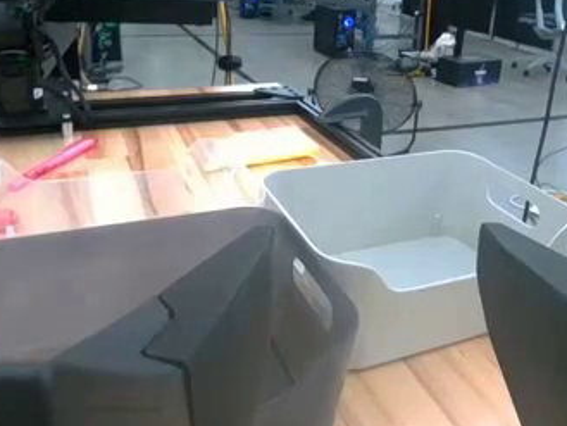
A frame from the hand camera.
fingertip plane to the white bin near 388,214 = 0.334 m
the white bin near 388,214 left/right from fingers = right by 0.042 m
